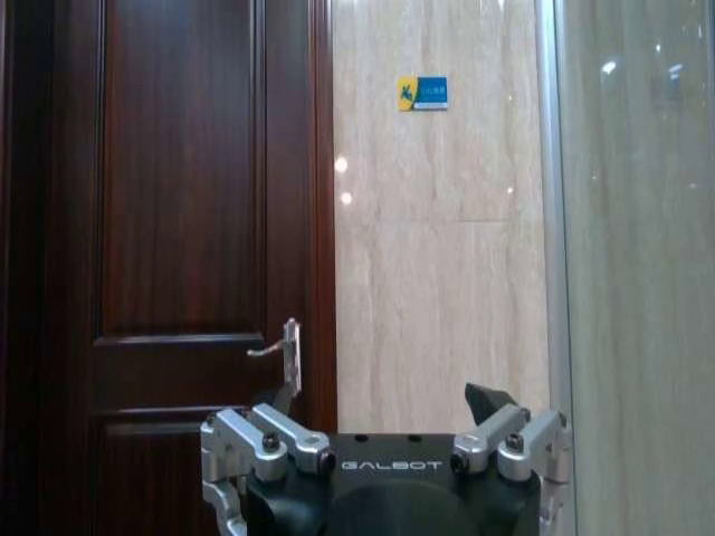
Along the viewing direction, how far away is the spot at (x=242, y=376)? 86.3 centimeters.
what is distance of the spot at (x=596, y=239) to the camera 68.3 centimeters.
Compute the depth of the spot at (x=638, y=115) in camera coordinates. 58.6 centimeters.
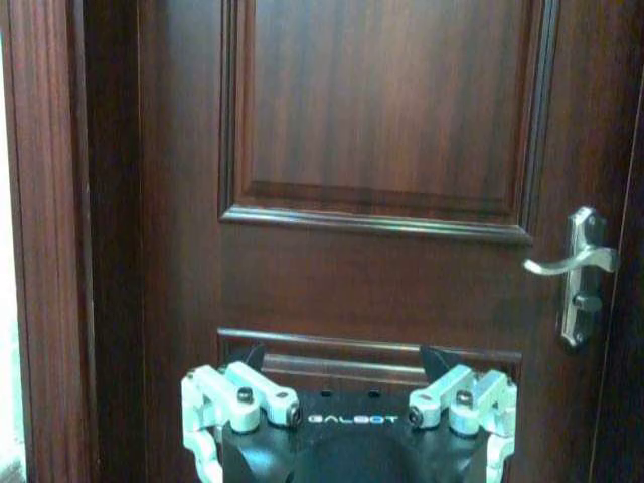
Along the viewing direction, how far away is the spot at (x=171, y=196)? 42.9 centimeters.
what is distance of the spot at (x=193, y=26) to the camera 40.6 centimeters.
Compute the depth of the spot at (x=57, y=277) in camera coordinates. 33.9 centimeters.
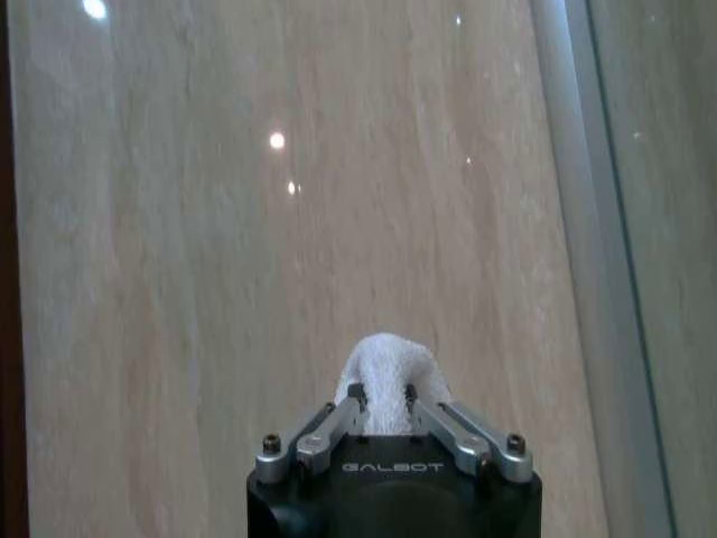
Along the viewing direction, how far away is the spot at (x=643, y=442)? 26.9 centimeters.
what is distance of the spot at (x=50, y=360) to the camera 27.8 centimeters.
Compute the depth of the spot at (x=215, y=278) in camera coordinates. 29.3 centimeters.
